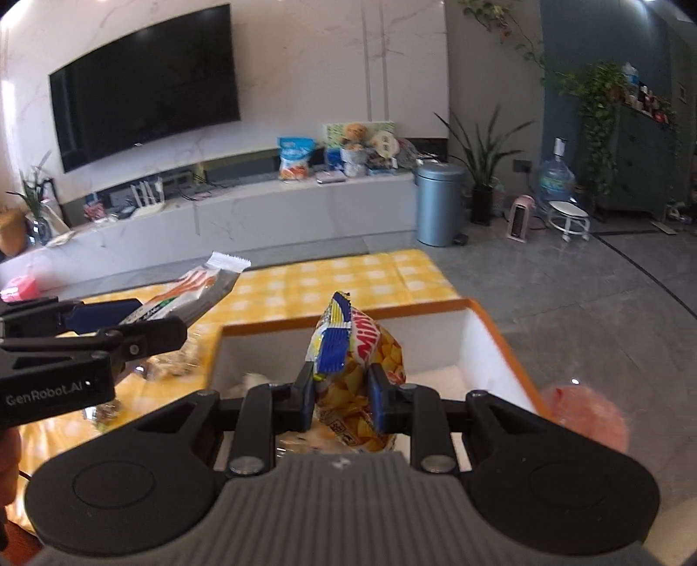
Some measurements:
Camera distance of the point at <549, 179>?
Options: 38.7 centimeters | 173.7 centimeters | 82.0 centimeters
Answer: 173.7 centimeters
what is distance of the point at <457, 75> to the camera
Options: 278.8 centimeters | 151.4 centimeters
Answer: 151.4 centimeters
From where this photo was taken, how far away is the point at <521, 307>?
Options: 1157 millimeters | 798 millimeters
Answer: 1157 millimeters
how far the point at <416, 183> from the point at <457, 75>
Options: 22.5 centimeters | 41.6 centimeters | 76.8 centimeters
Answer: 76.8 centimeters
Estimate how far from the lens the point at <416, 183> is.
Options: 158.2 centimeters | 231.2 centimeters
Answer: 158.2 centimeters
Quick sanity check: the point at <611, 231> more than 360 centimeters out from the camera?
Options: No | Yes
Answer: No
